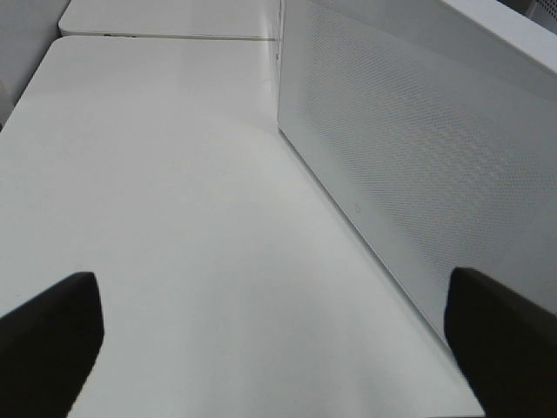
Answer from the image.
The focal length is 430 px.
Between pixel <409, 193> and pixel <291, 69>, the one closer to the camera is pixel <409, 193>.
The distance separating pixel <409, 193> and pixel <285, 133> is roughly 8.5 inches.
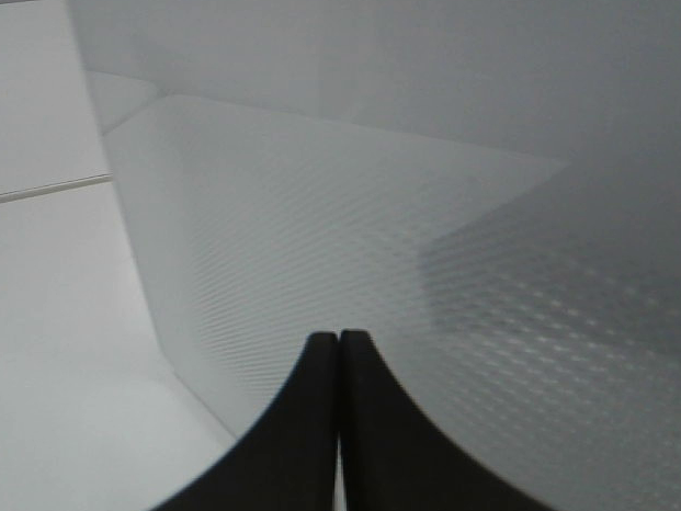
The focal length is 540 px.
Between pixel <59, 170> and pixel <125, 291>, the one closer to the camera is pixel <125, 291>.
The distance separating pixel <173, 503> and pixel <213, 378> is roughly 8.3 inches.
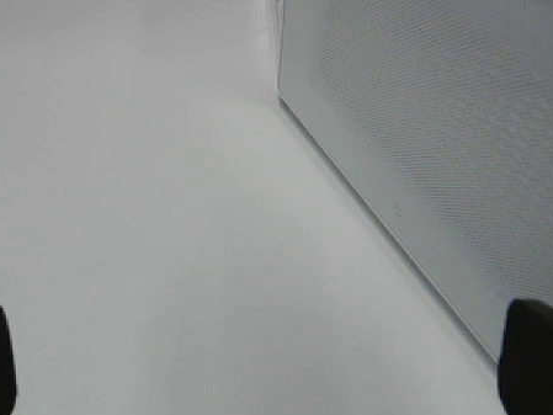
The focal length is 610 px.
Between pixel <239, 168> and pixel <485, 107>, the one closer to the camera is pixel <485, 107>.
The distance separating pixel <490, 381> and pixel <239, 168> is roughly 9.4 inches.
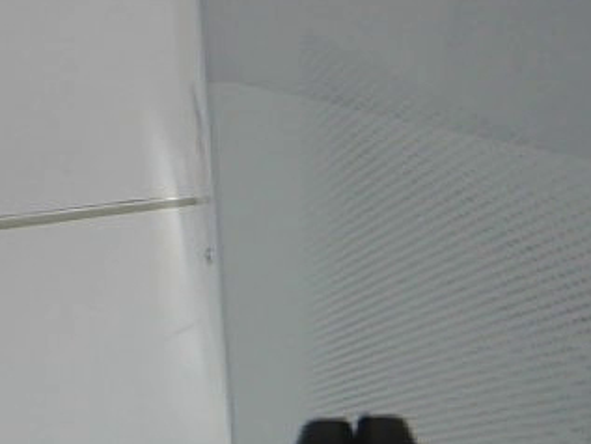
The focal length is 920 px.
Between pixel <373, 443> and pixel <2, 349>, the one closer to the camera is pixel <373, 443>.
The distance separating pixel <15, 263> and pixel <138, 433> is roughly 6.3 inches.
